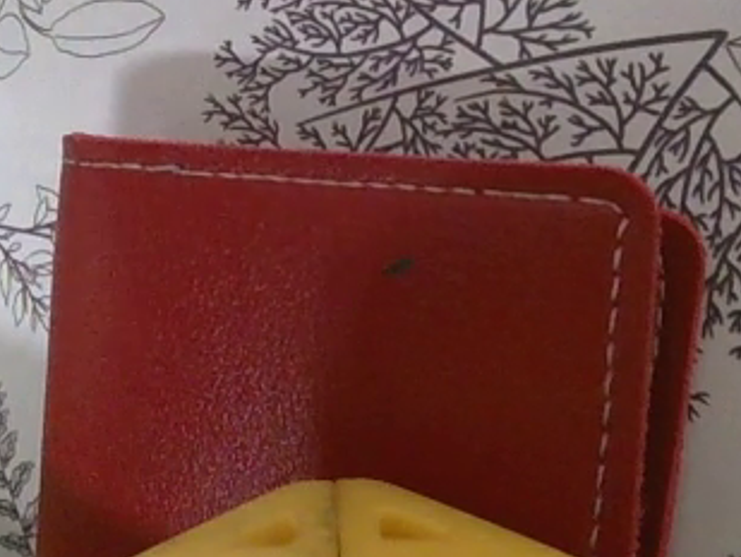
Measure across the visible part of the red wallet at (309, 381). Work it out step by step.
Real span ≈ 7.3 cm
Edge pixels: (49, 366), (684, 405)
Span in the image = √((684 - 49)² + (405 - 366)²) = 636 px
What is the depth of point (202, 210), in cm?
10.3
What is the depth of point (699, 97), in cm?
9.7
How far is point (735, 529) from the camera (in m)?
0.093
